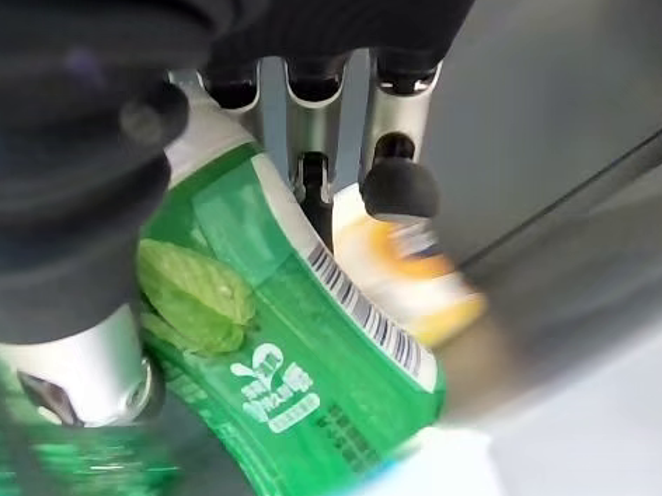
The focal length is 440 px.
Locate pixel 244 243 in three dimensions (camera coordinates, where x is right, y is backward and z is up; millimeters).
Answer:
(-19, -96, 1)

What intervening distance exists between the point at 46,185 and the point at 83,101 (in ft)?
0.03

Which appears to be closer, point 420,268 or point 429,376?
point 429,376

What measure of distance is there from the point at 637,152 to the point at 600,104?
0.04m

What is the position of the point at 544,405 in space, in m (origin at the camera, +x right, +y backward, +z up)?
(0.054, -0.122, -0.041)

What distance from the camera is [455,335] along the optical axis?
0.22m

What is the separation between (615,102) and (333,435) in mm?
341

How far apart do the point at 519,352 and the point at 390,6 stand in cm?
12.1

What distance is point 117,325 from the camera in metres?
0.07

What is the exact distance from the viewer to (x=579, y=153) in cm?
34.0

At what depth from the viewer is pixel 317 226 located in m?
0.15

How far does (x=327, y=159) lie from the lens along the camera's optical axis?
0.14 meters

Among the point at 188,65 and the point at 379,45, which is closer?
the point at 188,65

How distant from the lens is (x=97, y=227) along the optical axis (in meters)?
0.06

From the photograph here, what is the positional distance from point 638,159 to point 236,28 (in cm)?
34.5

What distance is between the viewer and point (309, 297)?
0.319 ft

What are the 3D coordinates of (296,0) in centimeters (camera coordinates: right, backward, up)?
(-0.6, -7.0, 3.9)

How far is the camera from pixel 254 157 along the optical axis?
102 millimetres

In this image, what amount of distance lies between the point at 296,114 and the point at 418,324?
0.443 feet

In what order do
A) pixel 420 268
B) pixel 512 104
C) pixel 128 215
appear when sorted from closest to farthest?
1. pixel 128 215
2. pixel 420 268
3. pixel 512 104

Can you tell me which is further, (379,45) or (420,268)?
(420,268)

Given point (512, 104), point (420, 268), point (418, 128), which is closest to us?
point (418, 128)

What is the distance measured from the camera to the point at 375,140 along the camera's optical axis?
0.14 m
